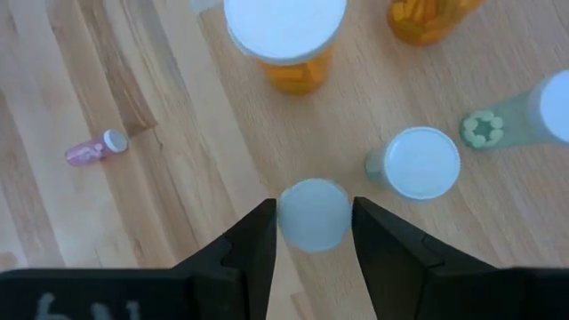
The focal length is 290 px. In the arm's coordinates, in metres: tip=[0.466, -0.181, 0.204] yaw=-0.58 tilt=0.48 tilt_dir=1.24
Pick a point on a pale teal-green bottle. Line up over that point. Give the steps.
Pale teal-green bottle: pixel (313, 214)
Spot straight below the gripper: (316, 210)
Gap right in the picture ≈ -0.002 m
Gap up in the picture ≈ -0.001 m
Picture right, in the arm's axes = (cos(yaw), sin(yaw)) = (cos(-0.58), sin(-0.58)) = (0.836, -0.548)
Picture up, in the arm's axes = (-sin(yaw), cos(yaw)) = (0.548, 0.836)
Move = gap right * picture right + gap up * picture up = -0.002 * (0.836, -0.548) + (-0.001) * (0.548, 0.836) = (-0.002, 0.000) m
Goal = tip + move = (0.466, -0.181) + (-0.002, 0.000) = (0.464, -0.181) m
Distance to move = sqrt((-0.002)^2 + 0.000^2) = 0.002 m
Already lined up (within 0.02 m)? 0.002 < 0.02, so yes
